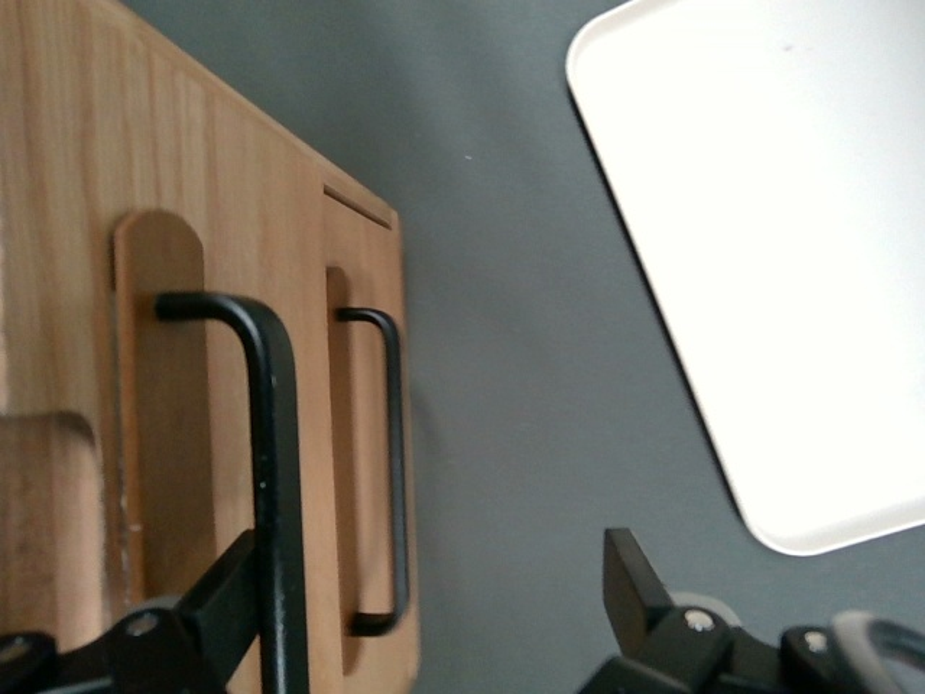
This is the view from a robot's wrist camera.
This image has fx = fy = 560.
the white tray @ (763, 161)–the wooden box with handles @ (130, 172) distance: 35.6 cm
